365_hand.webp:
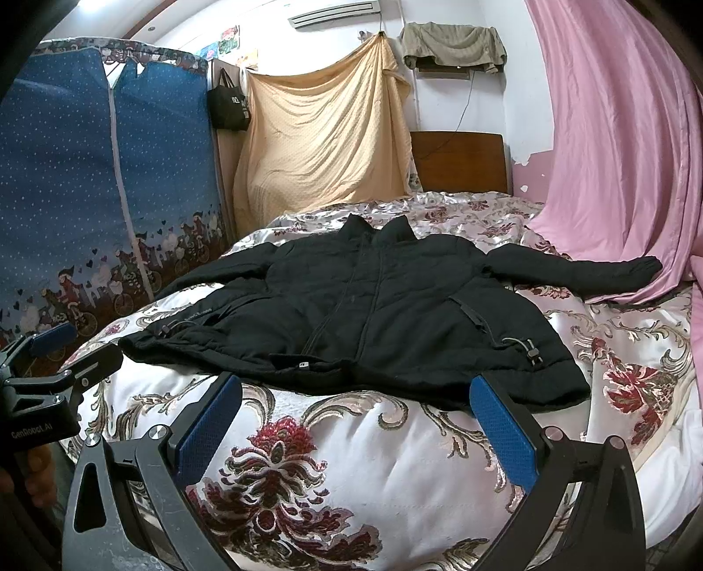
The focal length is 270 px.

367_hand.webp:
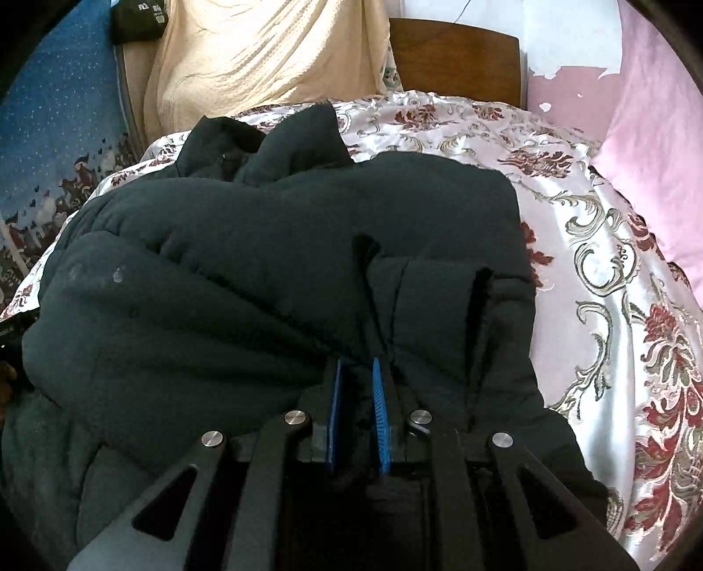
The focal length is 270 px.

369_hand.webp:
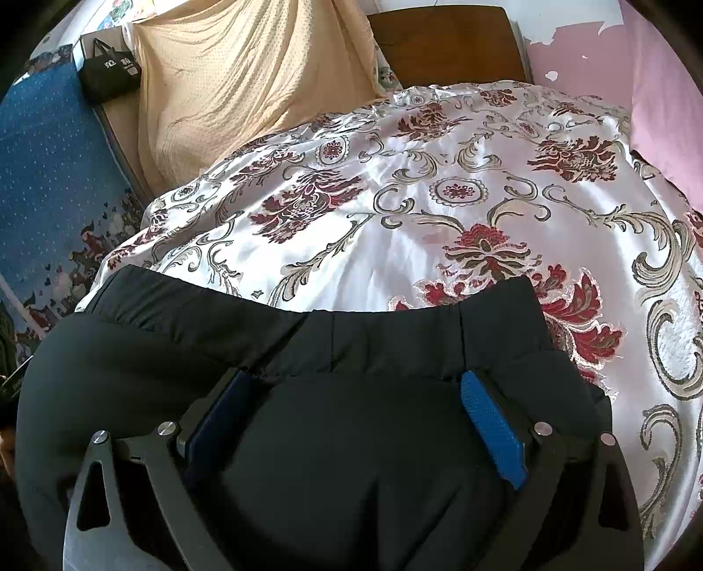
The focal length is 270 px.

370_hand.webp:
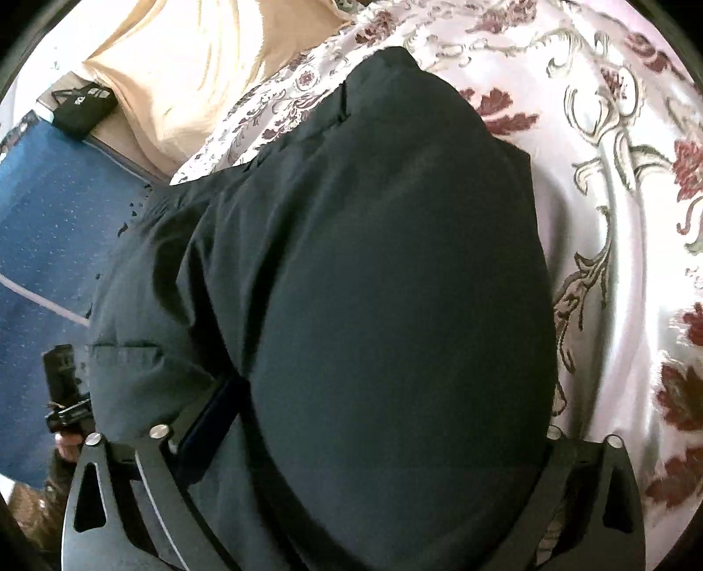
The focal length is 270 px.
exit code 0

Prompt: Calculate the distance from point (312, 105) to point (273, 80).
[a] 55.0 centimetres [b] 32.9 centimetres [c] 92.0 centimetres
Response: [a]

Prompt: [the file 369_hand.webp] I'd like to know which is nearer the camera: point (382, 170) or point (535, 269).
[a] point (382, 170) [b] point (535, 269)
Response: [b]

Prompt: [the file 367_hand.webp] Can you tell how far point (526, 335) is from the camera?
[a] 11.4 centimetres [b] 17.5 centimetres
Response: [a]

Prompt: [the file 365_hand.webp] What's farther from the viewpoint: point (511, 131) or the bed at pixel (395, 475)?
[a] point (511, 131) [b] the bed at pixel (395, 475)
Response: [a]

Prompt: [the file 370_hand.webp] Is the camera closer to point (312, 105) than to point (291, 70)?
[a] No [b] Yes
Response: [b]

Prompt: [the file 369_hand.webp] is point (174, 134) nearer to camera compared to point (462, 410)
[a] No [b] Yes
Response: [a]

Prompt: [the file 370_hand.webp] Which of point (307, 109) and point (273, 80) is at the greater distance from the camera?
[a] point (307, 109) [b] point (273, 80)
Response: [b]

